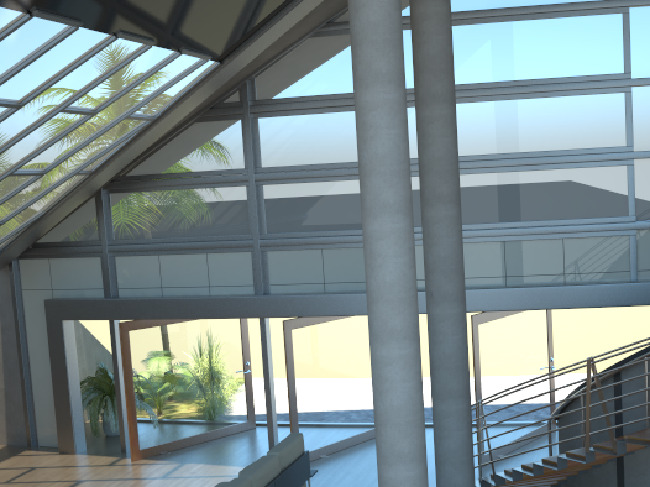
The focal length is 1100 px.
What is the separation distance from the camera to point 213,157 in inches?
599

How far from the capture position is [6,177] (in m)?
13.0

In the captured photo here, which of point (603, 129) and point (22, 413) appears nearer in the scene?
point (603, 129)

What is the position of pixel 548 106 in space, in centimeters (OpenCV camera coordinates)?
(281, -172, 1378)

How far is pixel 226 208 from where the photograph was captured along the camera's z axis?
15201 millimetres

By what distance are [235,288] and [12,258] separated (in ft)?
11.9

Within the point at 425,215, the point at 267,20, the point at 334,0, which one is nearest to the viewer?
the point at 425,215

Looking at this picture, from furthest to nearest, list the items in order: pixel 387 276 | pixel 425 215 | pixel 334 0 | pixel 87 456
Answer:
pixel 87 456
pixel 334 0
pixel 425 215
pixel 387 276

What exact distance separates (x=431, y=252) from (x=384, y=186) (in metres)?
2.43

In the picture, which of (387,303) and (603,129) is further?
(603,129)

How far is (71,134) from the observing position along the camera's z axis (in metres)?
12.9

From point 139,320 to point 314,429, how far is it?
2949 mm

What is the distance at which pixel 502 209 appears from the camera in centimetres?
1400

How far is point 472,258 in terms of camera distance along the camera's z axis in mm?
14136

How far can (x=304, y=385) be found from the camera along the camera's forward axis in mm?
14703

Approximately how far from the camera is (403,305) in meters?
7.97

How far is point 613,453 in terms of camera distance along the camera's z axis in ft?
28.8

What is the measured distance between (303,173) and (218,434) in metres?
4.46

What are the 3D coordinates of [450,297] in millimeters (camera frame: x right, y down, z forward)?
(1174, 502, 10201)

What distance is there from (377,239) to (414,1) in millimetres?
3106

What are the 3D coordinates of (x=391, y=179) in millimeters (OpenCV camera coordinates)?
(478, -455, 7914)

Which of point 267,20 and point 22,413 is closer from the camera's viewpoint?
point 267,20

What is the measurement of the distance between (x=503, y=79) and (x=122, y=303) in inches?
241
